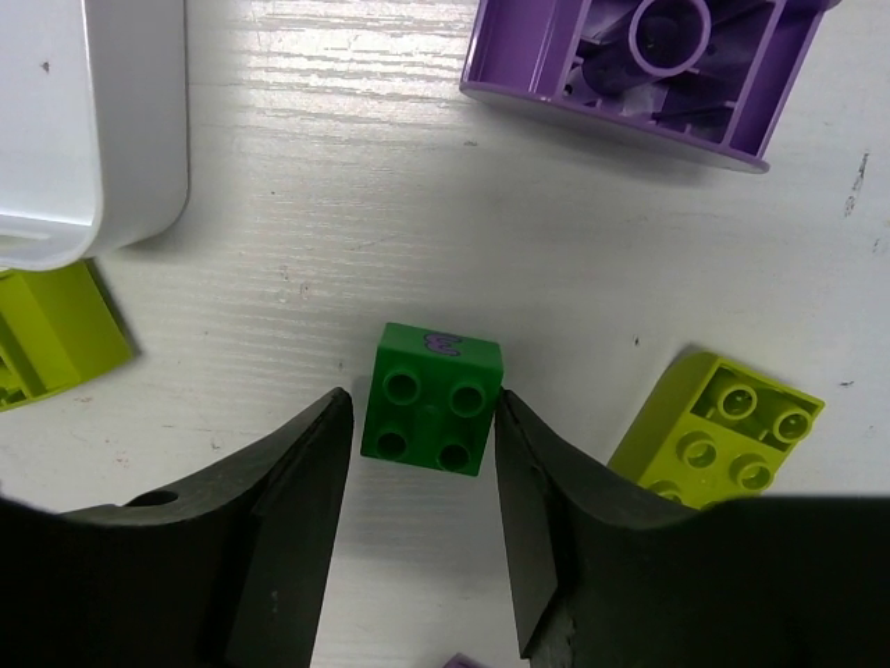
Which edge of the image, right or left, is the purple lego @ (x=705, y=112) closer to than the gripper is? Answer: right
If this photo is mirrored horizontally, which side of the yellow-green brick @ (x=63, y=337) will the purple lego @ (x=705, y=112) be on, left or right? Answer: left
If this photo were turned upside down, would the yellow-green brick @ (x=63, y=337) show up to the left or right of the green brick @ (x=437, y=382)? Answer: right
